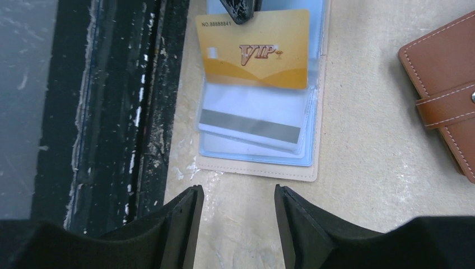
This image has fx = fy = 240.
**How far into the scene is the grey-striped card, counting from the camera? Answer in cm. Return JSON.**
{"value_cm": 20.2}

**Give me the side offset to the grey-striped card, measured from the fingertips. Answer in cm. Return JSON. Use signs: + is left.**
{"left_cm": -0.8}

